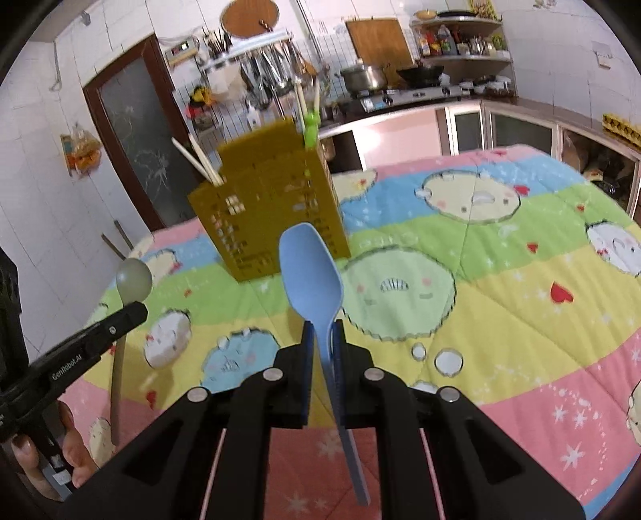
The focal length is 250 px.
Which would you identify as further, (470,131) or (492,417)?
(470,131)

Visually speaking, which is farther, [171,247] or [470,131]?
[470,131]

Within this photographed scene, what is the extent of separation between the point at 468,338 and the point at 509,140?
152.7cm

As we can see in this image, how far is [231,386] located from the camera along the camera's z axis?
0.637ft

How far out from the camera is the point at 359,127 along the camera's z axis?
1.038 metres

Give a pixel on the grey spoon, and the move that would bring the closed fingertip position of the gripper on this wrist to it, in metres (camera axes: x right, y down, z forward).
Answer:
(134, 278), offset (-0.155, -0.023, 0.030)

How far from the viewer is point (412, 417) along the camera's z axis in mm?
57

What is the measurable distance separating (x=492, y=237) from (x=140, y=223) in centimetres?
199.4

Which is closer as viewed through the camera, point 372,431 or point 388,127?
point 372,431

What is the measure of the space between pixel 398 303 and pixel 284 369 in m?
0.147

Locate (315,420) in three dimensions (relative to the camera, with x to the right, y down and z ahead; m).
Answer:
(-0.005, 0.115, 0.153)

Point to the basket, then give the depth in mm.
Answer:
(272, 216), 254 mm

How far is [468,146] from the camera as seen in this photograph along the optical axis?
1200 millimetres

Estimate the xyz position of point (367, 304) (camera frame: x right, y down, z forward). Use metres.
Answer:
(0.042, 0.038, 0.219)

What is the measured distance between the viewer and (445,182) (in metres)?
0.326

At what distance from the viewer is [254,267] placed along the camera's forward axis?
29.6 cm

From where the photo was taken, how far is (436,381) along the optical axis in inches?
5.77

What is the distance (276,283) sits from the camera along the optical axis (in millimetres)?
284

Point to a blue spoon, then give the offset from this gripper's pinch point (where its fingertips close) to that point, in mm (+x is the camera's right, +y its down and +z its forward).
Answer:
(310, 272), offset (-7, -31, 11)

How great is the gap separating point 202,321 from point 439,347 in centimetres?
26.1
